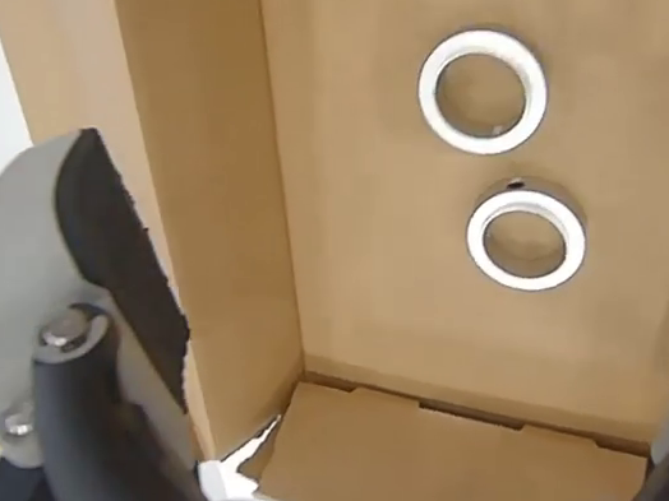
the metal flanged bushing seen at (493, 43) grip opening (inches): 2
